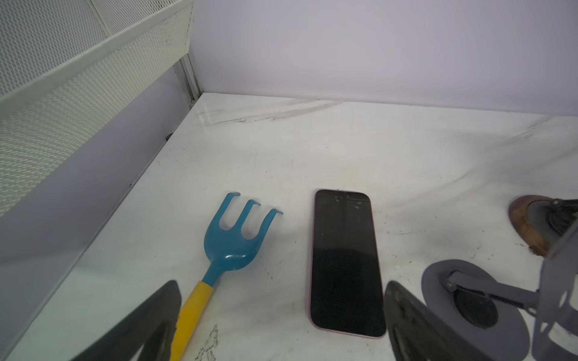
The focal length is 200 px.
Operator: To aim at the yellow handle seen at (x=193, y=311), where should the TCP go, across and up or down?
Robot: 3.3 inches left and 3.8 inches down to line up with the yellow handle seen at (x=193, y=311).
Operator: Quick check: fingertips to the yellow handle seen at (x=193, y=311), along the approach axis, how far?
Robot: About 2.0 inches along the axis.
